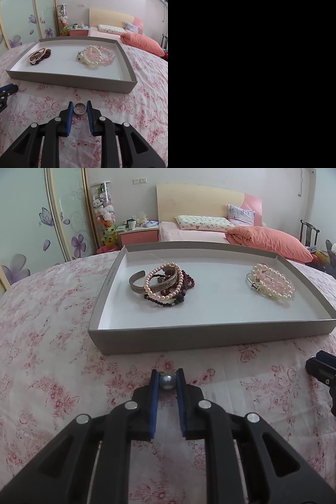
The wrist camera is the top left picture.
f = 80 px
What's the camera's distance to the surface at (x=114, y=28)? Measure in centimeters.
Roughly 136.2 centimeters.
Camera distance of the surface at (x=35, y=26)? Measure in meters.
Around 0.950 meters.
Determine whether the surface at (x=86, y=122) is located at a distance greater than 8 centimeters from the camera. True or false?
True
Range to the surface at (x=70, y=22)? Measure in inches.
Roughly 64.8 inches.
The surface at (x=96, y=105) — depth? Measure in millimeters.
129 millimeters.
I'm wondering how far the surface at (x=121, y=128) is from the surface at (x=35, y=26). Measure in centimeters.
I get 167.6 centimeters.
